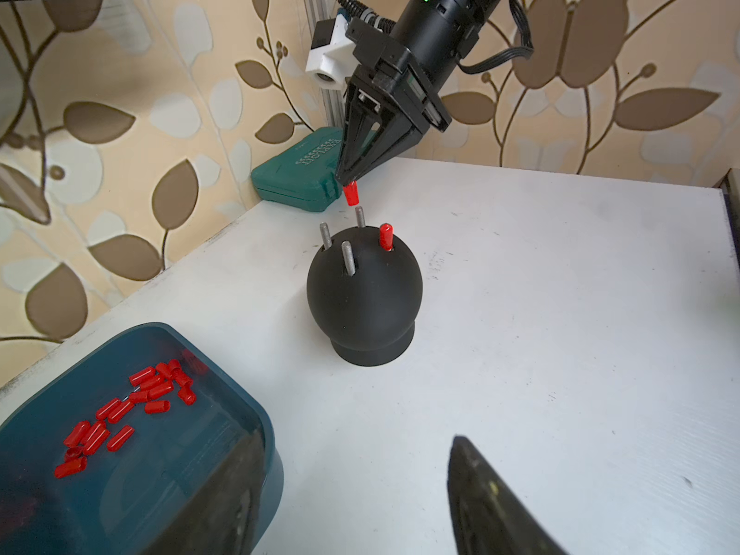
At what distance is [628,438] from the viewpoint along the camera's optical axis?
9.86 inches

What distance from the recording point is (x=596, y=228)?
1.407 ft

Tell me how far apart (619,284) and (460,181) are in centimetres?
29.4

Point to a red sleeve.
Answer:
[351, 195]

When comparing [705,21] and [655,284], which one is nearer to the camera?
[655,284]

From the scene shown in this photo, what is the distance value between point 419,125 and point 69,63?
0.451m

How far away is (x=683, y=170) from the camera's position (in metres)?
0.511

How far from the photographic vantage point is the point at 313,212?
57.0 centimetres

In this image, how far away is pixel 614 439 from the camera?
0.823 ft

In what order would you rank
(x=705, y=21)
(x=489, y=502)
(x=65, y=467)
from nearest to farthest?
1. (x=489, y=502)
2. (x=65, y=467)
3. (x=705, y=21)

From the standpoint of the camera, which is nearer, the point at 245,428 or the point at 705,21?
the point at 245,428

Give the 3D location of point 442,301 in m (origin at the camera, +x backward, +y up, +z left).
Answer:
(-0.375, -0.026, -0.085)

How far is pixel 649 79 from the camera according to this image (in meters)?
0.476

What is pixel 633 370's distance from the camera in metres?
0.287

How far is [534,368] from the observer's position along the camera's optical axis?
0.300m

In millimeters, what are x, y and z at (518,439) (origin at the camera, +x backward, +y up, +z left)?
(-259, -124, -120)

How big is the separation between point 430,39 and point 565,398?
0.300 metres

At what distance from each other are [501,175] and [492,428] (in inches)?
17.15
